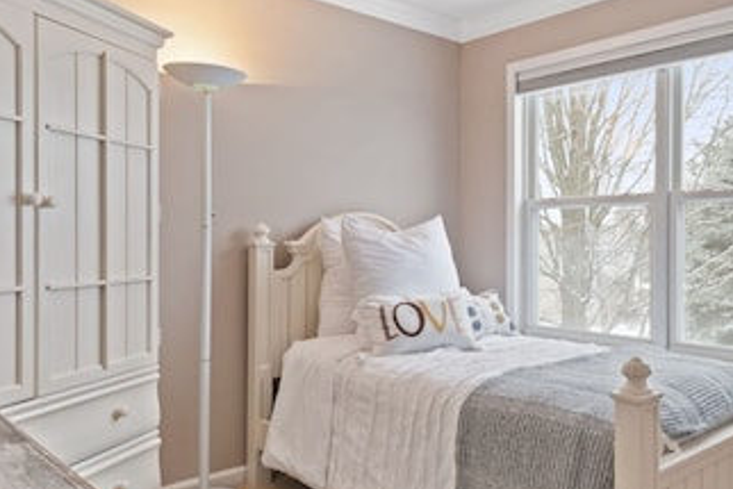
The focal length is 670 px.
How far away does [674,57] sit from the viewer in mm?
2878

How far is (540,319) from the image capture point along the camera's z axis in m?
3.68

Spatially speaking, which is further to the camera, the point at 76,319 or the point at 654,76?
the point at 654,76

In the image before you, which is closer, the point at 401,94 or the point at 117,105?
the point at 117,105

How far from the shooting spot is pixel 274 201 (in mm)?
3418

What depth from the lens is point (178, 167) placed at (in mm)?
3144

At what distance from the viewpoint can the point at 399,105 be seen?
151 inches

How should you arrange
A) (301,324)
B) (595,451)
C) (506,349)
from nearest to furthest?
1. (595,451)
2. (506,349)
3. (301,324)

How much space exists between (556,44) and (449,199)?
1.11 meters

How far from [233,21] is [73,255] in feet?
4.80

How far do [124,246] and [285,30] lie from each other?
57.3 inches

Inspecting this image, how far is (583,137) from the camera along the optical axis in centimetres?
347

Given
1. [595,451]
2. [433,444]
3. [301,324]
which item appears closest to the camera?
[595,451]

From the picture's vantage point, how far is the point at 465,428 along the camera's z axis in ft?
6.90

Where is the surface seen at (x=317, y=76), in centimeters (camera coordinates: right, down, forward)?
(-22, -86, 354)

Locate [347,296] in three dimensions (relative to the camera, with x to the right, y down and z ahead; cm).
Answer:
(-7, 25, 325)

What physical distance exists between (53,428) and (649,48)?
2.80 metres

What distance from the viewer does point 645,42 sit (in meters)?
2.99

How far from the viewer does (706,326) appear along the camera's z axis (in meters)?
2.82

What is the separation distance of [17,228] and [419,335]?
4.66ft

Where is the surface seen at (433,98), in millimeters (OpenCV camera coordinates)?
(419, -864, 3966)

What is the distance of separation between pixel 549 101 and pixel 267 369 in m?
2.06

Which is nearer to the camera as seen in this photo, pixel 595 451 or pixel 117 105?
pixel 595 451
